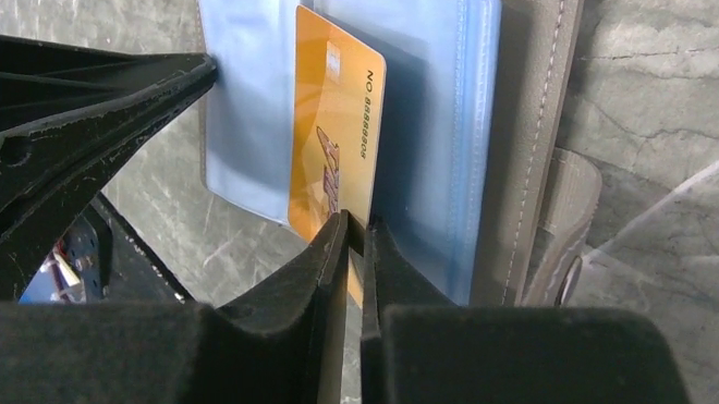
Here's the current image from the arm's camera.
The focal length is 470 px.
Check whether the taupe-grey card holder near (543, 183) sits less than 11 centimetres away from the jaw tips. Yes or no?

yes

